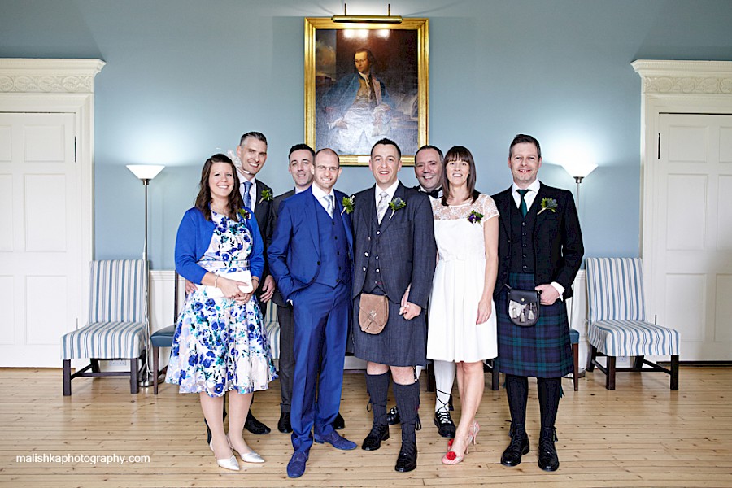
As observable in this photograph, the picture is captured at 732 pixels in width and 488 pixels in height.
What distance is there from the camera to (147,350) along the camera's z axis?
182 inches

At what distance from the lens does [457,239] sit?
2.96 metres

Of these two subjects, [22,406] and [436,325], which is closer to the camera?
[436,325]

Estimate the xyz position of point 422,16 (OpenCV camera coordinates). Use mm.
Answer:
(508, -2044, 4969)

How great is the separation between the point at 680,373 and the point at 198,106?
4.89 metres

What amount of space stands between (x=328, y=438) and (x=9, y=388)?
114 inches

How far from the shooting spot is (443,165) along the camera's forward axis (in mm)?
2998

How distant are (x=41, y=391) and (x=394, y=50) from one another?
13.3 ft

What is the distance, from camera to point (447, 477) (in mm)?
2850

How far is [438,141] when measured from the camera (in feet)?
16.3

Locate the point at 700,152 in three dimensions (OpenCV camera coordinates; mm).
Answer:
(3113, -851, 5141)

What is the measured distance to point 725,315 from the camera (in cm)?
517

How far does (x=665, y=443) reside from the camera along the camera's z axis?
3303 mm

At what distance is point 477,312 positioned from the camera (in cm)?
294

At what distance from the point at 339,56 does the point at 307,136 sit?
0.77 m

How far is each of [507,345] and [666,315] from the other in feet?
9.73

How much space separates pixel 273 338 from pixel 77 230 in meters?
2.12

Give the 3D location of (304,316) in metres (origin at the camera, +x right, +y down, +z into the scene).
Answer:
(-0.33, 0.39, 2.99)

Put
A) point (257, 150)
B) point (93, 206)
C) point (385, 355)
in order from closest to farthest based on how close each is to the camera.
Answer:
point (385, 355) → point (257, 150) → point (93, 206)

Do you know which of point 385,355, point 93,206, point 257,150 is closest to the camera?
point 385,355

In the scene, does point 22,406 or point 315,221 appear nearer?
point 315,221

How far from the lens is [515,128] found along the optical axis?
5.02m

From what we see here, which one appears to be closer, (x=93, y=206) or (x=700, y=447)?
(x=700, y=447)
